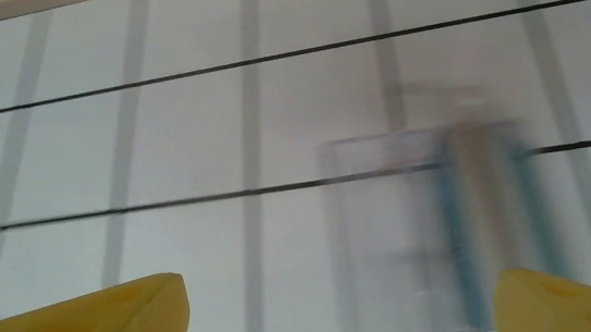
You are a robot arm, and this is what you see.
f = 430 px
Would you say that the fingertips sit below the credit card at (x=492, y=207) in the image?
Yes.

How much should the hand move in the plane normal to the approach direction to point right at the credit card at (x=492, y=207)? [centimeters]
Move the gripper 9.1 cm right and 7.6 cm down.

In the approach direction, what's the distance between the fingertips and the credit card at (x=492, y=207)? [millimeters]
The credit card at (x=492, y=207): 136 mm.

